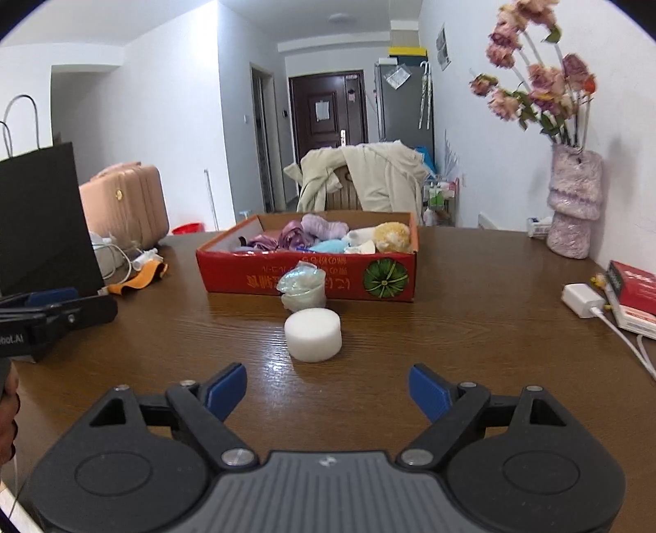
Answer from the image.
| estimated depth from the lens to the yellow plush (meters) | 0.46 |
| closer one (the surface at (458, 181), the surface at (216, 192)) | surface at (458, 181) |
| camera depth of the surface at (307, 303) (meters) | 0.36 |
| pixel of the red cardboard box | (267, 279) |
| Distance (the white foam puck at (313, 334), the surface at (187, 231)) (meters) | 2.96 |
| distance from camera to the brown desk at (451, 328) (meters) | 0.33 |
